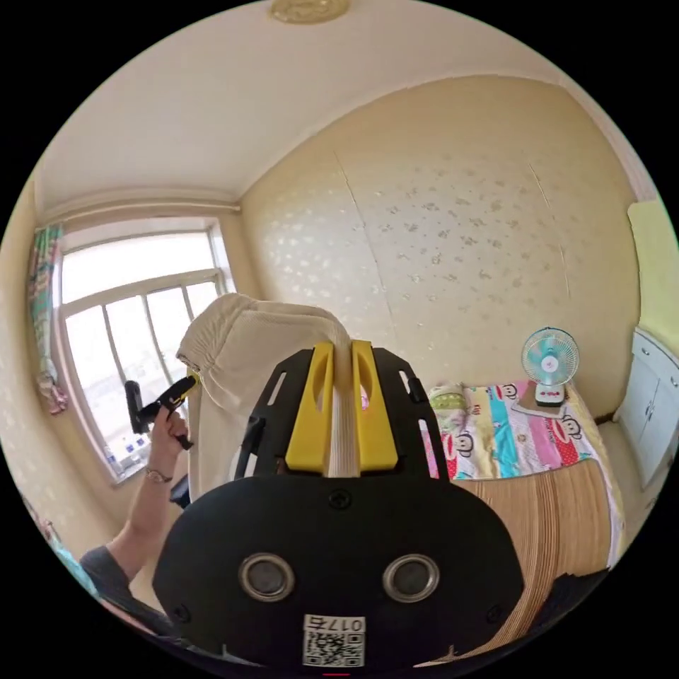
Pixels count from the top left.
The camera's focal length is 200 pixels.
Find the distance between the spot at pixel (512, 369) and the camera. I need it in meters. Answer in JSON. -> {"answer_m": 1.080}
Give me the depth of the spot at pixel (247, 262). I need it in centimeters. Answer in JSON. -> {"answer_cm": 203.5}
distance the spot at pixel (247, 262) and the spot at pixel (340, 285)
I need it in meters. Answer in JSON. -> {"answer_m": 1.243}
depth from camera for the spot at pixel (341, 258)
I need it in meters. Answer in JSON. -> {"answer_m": 1.516}
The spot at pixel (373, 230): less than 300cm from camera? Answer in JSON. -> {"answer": true}
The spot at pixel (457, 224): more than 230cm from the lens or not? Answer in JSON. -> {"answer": false}
